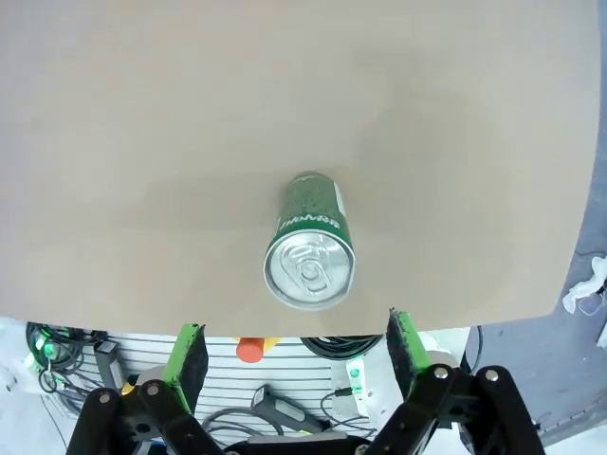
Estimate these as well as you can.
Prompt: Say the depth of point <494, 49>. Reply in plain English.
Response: 24.5 centimeters.

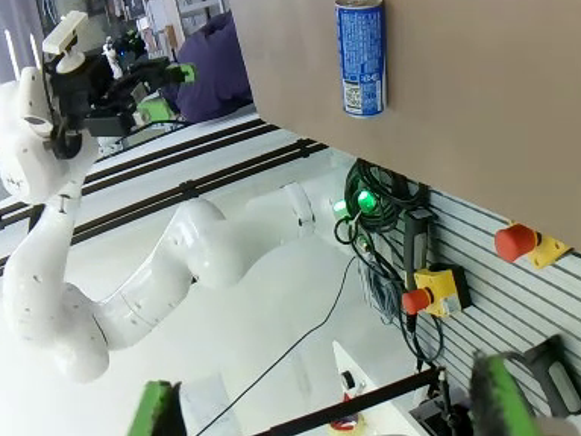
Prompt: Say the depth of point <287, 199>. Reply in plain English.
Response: 109.1 centimeters.

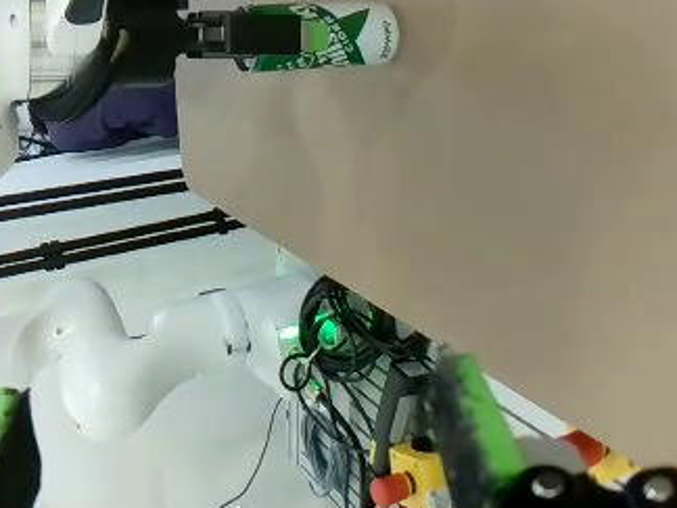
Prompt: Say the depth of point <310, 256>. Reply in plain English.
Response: 81.8 centimeters.

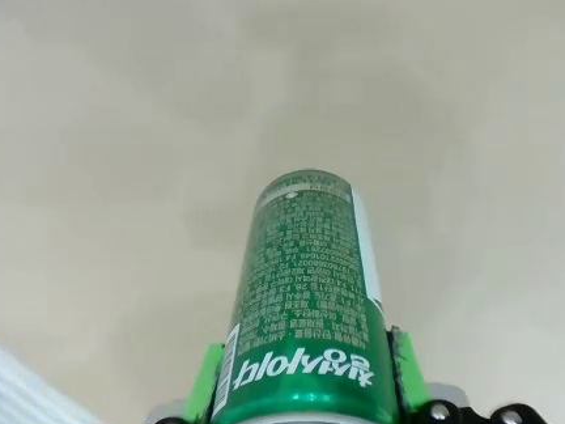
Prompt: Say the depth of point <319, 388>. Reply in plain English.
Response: 9.8 centimeters.

